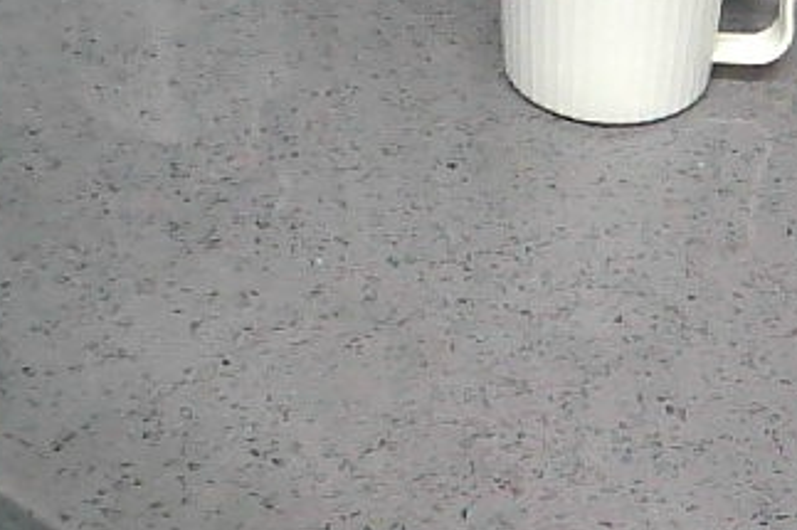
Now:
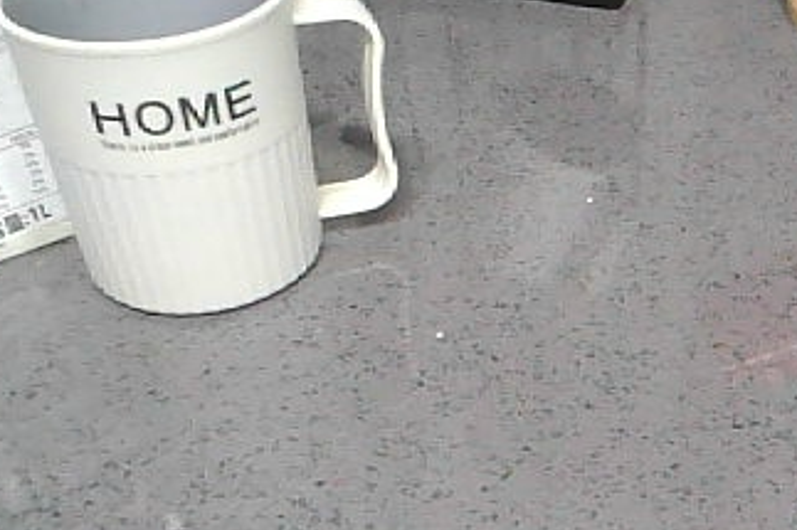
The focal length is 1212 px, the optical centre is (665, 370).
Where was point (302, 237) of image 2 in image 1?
[694, 75]
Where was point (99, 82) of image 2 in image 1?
out of view
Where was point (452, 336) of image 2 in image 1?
out of view
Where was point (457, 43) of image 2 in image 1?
out of view
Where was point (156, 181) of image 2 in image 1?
out of view
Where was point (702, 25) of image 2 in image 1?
out of view
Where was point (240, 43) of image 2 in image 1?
out of view
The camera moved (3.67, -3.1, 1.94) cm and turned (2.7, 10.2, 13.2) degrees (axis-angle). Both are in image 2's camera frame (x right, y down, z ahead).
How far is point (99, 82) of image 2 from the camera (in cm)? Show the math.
In image 1: out of view, so can't triangulate
Estimated depth ≈ 34.8 cm
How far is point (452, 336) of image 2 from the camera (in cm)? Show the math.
In image 1: out of view, so can't triangulate
Estimated depth ≈ 39.8 cm
